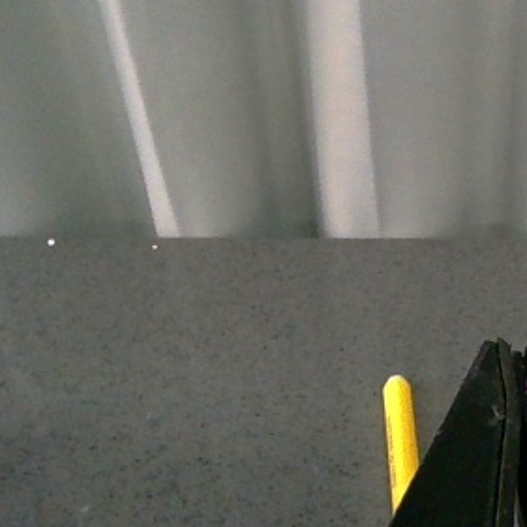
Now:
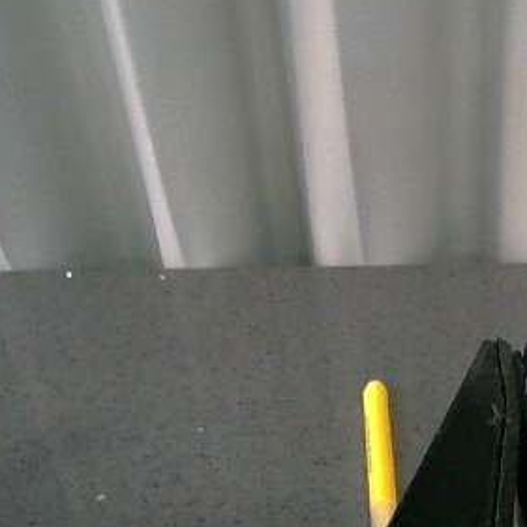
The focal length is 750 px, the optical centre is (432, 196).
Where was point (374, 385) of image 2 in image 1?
[395, 381]
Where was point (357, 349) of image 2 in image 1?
[374, 336]
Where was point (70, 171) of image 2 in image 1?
[51, 128]
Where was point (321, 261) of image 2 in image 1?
[332, 232]
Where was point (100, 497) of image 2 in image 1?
[83, 510]
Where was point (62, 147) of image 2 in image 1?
[42, 100]
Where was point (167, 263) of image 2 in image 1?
[161, 231]
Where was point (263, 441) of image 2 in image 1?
[270, 444]
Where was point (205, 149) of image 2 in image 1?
[203, 106]
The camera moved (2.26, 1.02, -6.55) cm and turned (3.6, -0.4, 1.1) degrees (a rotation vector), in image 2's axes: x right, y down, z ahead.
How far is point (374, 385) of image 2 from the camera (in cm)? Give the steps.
Same point in image 1: (395, 381)
Lens distortion: small
Corrected for the turn = (395, 381) rotated by (-3.6, 0.4, -1.1) degrees = (404, 432)
Shift in y = 432 - 385 = 47 px
Pixels from centre = 432 - 196 = 236 px
Depth = (focal length × move down - pixels from centre × move ahead) / shift = (750 × 1.02 - 236 × (-6.55)) / 47 = (765 - (-1545.8)) / 47 = 2310.8 / 47 = 49.2 cm
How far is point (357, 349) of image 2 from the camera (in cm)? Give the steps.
Same point in image 1: (374, 336)
Lens distortion: small
Corrected for the turn = (374, 336) rotated by (-3.6, 0.4, -1.1) degrees = (382, 386)
Shift in y = 386 - 349 = 37 px
Pixels from centre = 386 - 196 = 190 px
Depth = (focal length × move down - pixels from centre × move ahead) / shift = (750 × 1.02 - 190 × (-6.55)) / 37 = (765 - (-1244.5)) / 37 = 2009.5 / 37 = 54.3 cm
